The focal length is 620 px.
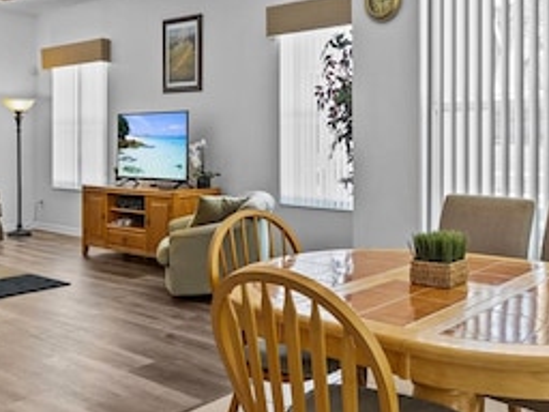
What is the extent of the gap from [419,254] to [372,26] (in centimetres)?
190

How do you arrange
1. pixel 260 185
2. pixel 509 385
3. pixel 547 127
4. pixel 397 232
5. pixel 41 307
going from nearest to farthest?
pixel 509 385 < pixel 547 127 < pixel 397 232 < pixel 41 307 < pixel 260 185

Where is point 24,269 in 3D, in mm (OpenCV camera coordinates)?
(-2182, 547, 6119)

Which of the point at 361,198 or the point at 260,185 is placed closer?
the point at 361,198

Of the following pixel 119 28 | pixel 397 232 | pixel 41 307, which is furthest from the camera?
pixel 119 28

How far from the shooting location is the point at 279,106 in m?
5.55

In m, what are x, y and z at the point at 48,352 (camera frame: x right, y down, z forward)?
(-1.20, 0.80, 3.74)

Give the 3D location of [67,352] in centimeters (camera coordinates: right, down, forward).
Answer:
(-110, 80, 372)

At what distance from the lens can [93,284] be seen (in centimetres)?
545

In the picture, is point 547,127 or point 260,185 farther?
point 260,185

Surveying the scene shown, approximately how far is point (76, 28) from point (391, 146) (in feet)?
19.3

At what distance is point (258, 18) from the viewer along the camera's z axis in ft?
18.8

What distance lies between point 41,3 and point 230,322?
753 centimetres

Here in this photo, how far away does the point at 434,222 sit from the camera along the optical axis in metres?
3.17

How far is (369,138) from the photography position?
3394mm

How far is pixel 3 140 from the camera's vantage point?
27.9ft

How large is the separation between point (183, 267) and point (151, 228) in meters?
1.47

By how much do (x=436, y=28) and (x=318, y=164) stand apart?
232 cm

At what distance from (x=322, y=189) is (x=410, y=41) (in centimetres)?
223

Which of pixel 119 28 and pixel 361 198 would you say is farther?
pixel 119 28

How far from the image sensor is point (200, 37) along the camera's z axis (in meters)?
6.33

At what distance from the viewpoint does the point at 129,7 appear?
7160 millimetres

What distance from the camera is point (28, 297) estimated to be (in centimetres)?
503
